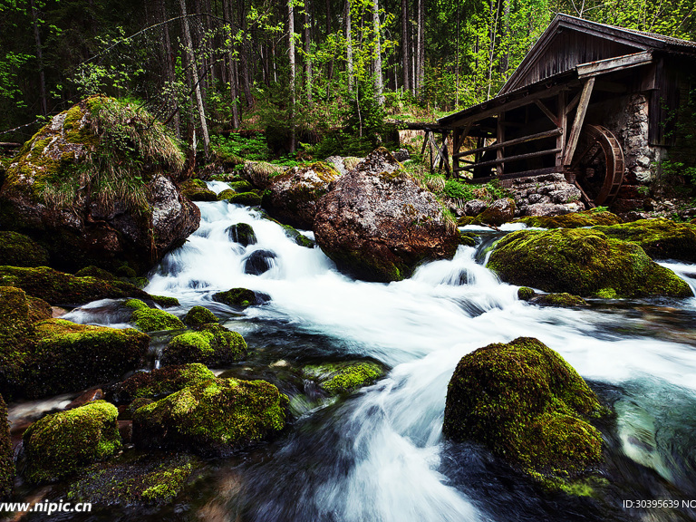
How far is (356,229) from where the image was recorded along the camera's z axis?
24.1ft

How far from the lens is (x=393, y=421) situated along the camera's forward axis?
306 centimetres

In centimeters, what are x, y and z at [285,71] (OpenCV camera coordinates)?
(-320, -982, 1888)

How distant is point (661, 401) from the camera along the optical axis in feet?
9.62

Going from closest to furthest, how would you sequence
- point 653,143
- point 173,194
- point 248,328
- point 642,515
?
point 642,515 → point 248,328 → point 173,194 → point 653,143

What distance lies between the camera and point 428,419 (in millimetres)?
2991

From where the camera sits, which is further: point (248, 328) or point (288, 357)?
point (248, 328)

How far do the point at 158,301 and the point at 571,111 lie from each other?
1647 centimetres

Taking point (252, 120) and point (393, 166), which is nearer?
point (393, 166)

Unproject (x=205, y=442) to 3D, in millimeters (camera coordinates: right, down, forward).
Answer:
(-921, 1183, 2403)

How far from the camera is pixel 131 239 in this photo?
6589mm

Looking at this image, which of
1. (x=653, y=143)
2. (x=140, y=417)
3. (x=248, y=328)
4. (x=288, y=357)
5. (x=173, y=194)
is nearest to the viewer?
(x=140, y=417)

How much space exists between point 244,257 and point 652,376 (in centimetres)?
753

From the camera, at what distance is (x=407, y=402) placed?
3.31 metres

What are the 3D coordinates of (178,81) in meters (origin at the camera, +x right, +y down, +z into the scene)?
(-2.44, -2.60, 5.35)

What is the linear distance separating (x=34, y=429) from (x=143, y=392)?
69cm

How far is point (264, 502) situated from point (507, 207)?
12.1 m

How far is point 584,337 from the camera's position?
450cm

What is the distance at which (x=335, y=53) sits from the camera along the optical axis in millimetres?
18060

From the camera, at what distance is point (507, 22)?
84.1ft

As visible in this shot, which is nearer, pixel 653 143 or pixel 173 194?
pixel 173 194

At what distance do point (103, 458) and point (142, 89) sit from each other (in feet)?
15.6

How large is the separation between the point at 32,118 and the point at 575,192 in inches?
1296
